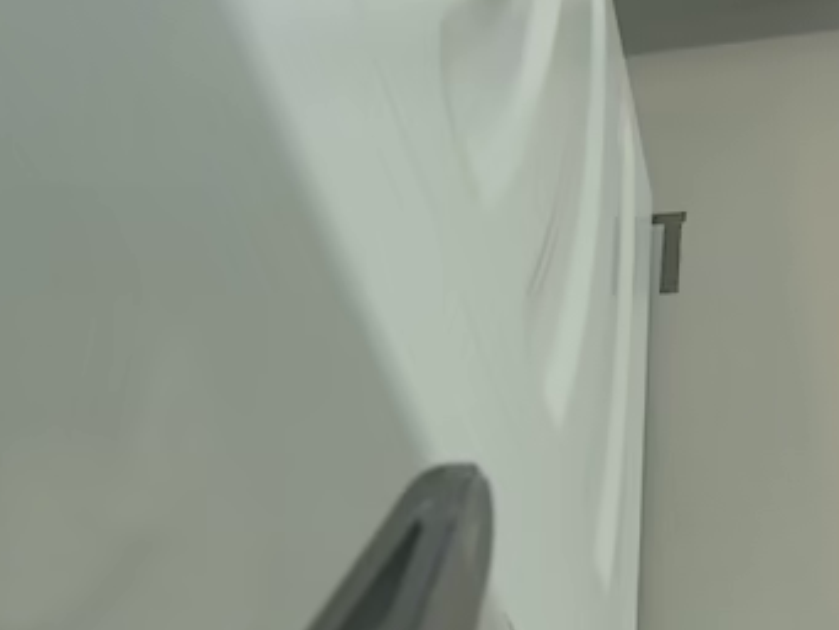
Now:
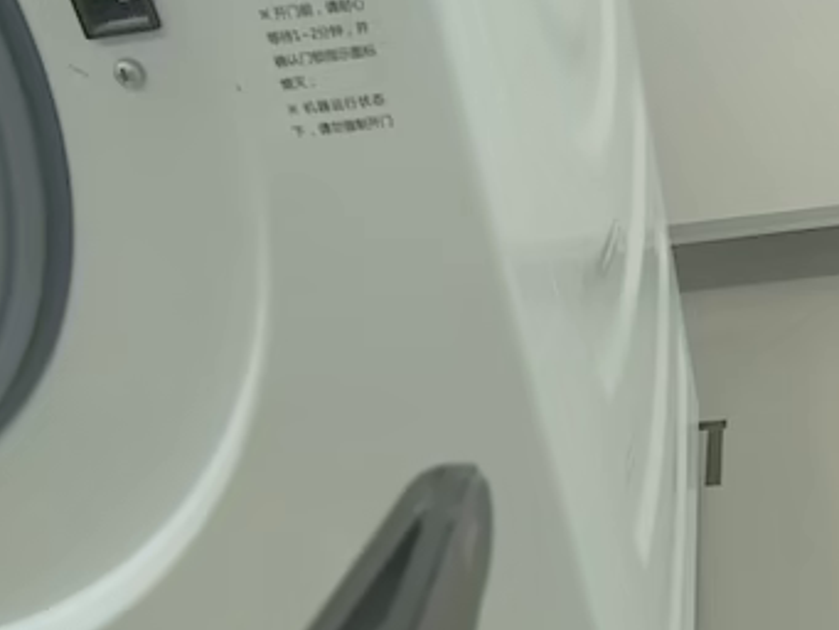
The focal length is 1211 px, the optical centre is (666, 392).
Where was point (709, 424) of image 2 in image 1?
[664, 217]
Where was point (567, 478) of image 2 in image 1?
[401, 337]
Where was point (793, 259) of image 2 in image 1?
[769, 13]
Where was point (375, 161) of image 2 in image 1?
out of view
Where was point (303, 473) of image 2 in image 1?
out of view
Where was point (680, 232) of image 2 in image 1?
out of view
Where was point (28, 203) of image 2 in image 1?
out of view
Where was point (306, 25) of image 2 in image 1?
out of view
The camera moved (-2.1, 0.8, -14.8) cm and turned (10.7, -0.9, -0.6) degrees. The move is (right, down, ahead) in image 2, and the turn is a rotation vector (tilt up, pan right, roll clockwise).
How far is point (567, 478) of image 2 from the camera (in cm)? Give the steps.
Match in image 1: (401, 337)
Lens distortion: small
With the camera's turn undone = (401, 337) rotated by (-10.7, 0.9, 0.6) degrees = (418, 561)
Disparity in x = 418 - 567 = -149 px
Pixels from centre = 418 - 666 = -248 px
Depth = (focal length * move right - pixels from centre * move ahead) / disparity = (1211 * (-2.1) - (-248) * (-14.8)) / (-149) = (-2543.1 - 3670.4) / (-149) = -6213.5 / (-149) = 41.7 cm
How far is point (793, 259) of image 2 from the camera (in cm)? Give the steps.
Match in image 1: (769, 13)
Lens distortion: small
With the camera's turn undone = (769, 13) rotated by (-10.7, 0.9, 0.6) degrees = (786, 251)
Disparity in y = 251 - 259 = -8 px, too small to triangulate
Estimated depth ~ 118.5 cm
